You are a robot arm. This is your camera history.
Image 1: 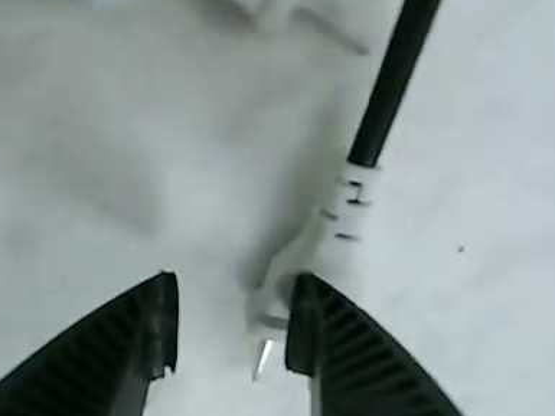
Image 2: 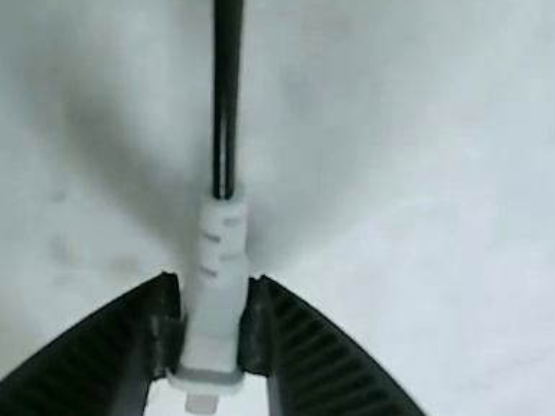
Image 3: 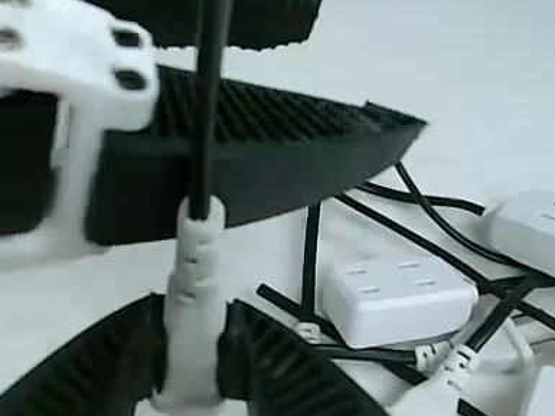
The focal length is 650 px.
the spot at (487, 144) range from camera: 0.335 m
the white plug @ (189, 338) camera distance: 0.119 m
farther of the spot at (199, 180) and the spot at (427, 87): the spot at (427, 87)
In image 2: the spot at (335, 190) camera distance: 0.107 m
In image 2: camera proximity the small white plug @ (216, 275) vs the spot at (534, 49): the spot at (534, 49)
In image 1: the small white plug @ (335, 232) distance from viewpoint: 0.123 m
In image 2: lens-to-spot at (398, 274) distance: 0.118 m
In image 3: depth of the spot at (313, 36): 0.403 m
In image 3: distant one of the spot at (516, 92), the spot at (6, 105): the spot at (516, 92)
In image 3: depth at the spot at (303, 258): 0.280 m
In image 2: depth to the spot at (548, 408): 0.137 m
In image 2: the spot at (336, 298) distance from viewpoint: 0.125 m
